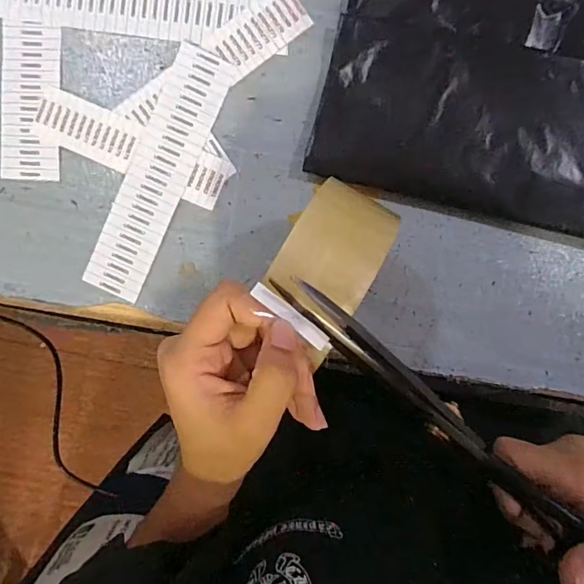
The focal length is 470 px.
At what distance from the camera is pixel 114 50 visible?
356 millimetres

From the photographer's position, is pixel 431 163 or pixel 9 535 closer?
pixel 431 163

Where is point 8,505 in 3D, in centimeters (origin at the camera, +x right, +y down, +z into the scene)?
(-68.4, 51.4, 111.5)

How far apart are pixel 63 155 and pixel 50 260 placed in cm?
7.9

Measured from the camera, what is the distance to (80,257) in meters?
0.357

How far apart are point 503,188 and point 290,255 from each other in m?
0.193

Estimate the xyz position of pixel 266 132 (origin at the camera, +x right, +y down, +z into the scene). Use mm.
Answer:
(-19, -116, 354)

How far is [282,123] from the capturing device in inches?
13.93

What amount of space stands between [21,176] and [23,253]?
5.7cm

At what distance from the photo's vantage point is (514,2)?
33.1 centimetres

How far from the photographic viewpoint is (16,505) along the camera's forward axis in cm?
111.1

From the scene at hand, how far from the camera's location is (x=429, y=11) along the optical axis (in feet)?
1.103

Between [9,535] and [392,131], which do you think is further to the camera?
[9,535]

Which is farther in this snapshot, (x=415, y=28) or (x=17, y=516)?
(x=17, y=516)

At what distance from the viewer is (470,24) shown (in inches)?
13.17

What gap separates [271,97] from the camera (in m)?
0.354

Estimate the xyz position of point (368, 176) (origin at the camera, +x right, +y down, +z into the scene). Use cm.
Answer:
(5.5, -8.3, 34.7)

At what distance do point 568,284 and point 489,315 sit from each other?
0.199 ft

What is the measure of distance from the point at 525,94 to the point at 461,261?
0.118 m

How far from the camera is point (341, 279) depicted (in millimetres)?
235

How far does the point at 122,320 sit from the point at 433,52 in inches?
11.63
